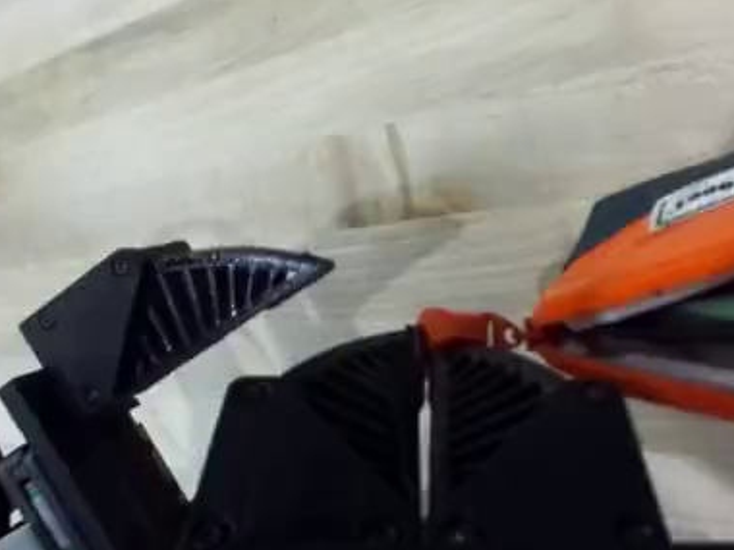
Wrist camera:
Depth of the surface at <609, 182> from the viewer? Answer in a sentence. From the look of it, the surface at <609, 182> is 27.0 centimetres from the camera.
distance camera the surface at <141, 203>
Answer in a sentence. The scene depth at the surface at <141, 203> is 44.6 centimetres.
Say which is more distant from the camera: the surface at <692, 4> or the surface at <244, 369>. Answer in a sentence. In terms of distance to the camera, between the surface at <692, 4> and the surface at <244, 369> the larger belongs to the surface at <244, 369>.
